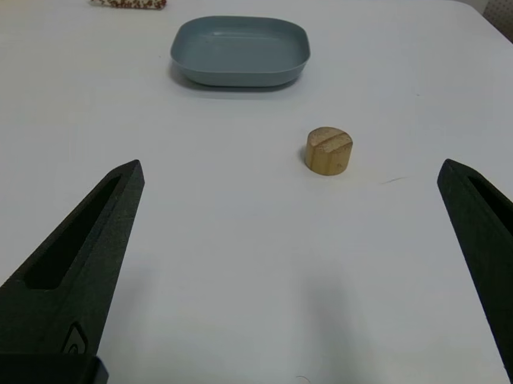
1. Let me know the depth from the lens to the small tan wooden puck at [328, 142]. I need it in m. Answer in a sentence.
I'd say 0.269m.
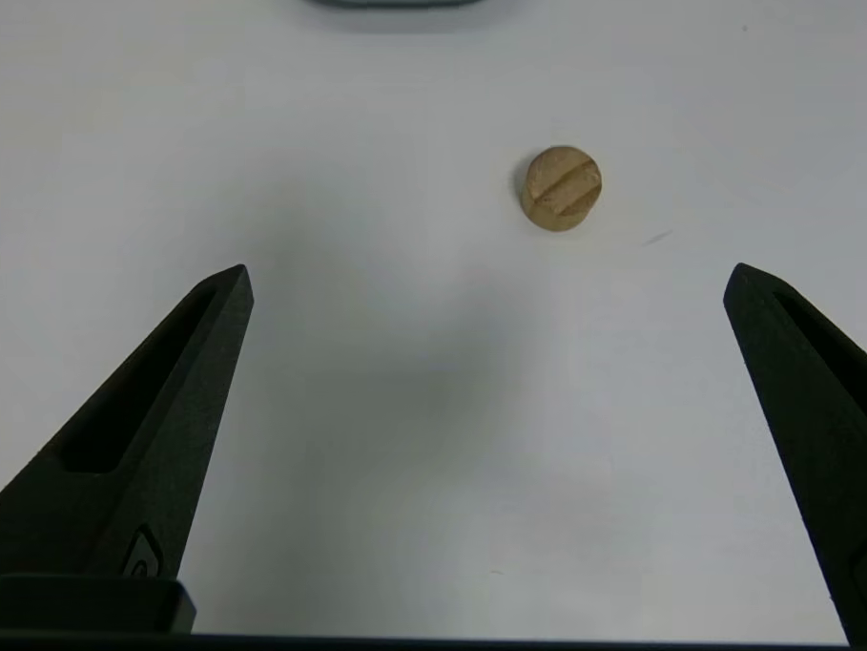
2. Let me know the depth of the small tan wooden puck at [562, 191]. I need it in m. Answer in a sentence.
I'd say 0.255m.
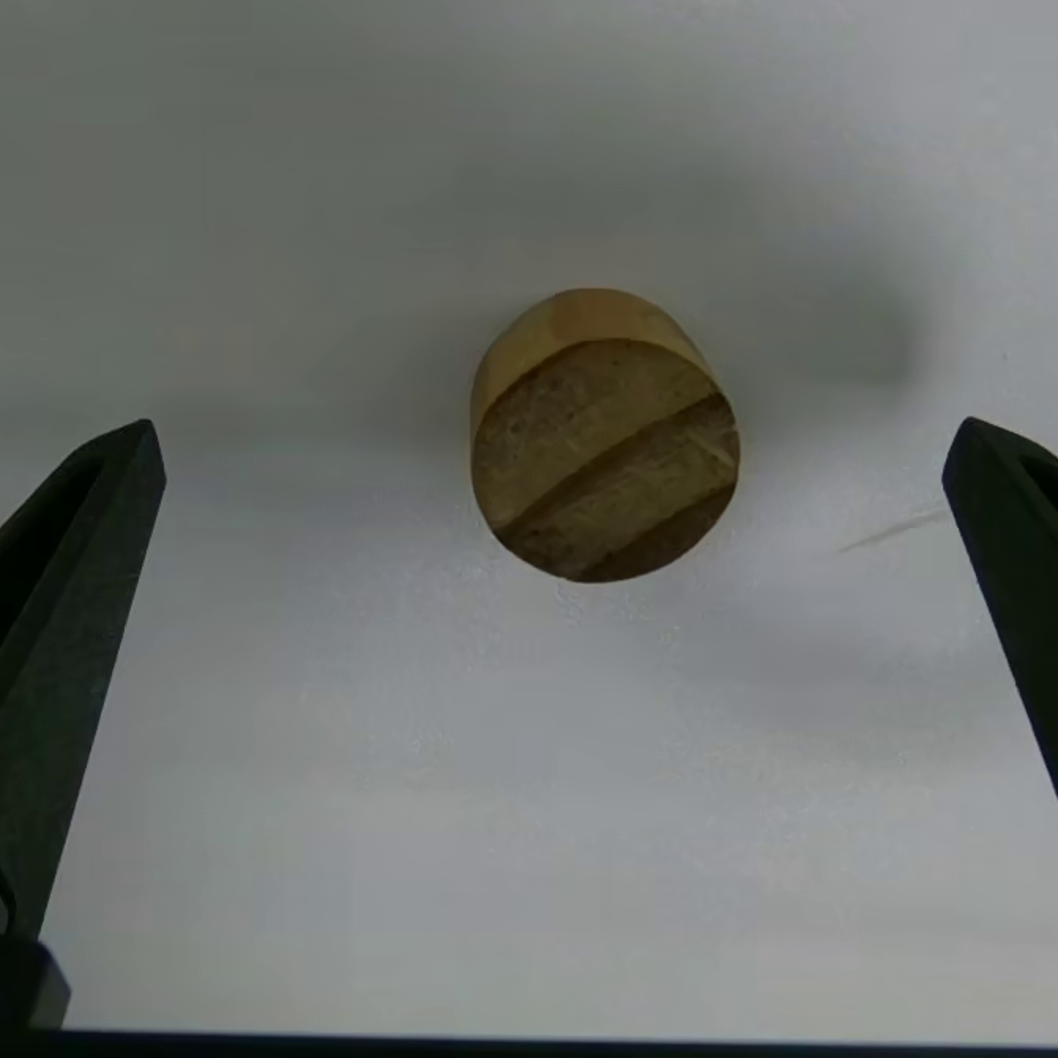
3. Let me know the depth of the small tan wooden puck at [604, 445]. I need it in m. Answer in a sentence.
I'd say 0.118m.
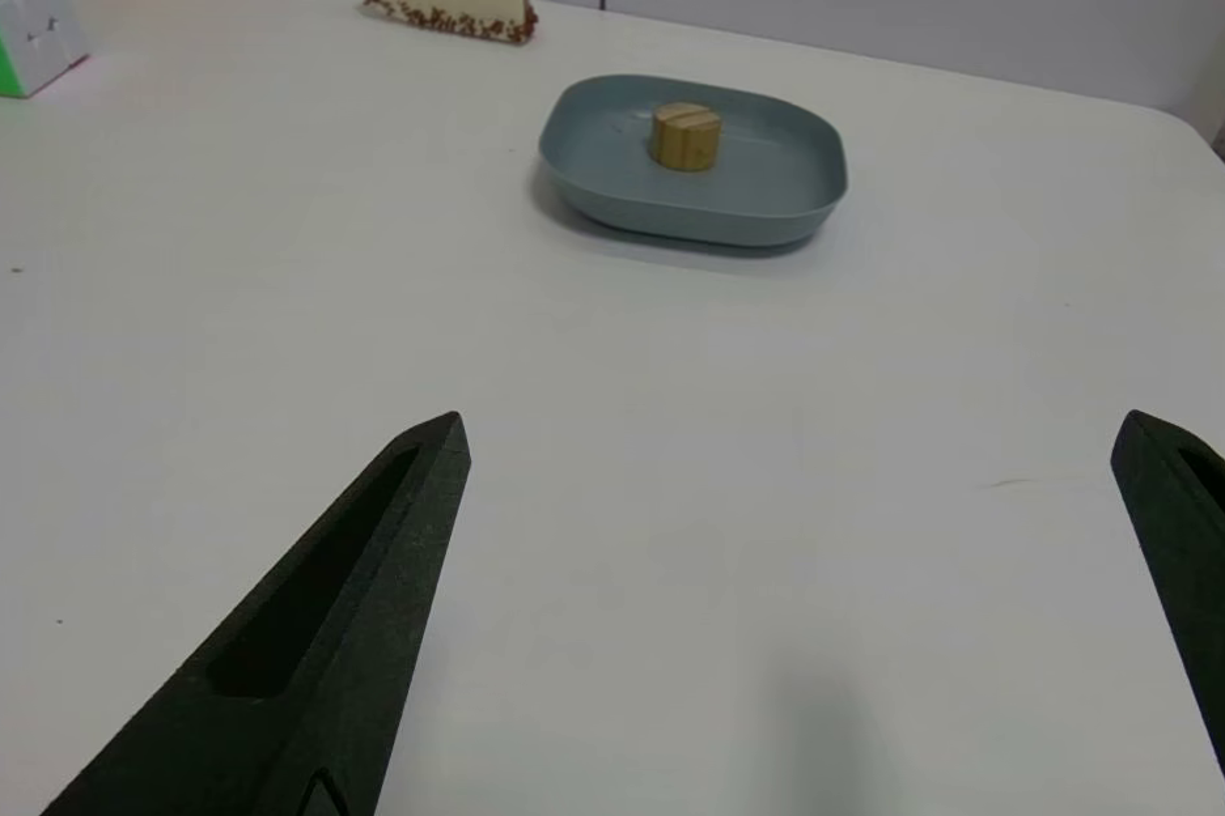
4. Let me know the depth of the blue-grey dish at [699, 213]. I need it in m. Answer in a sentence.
I'd say 0.336m.
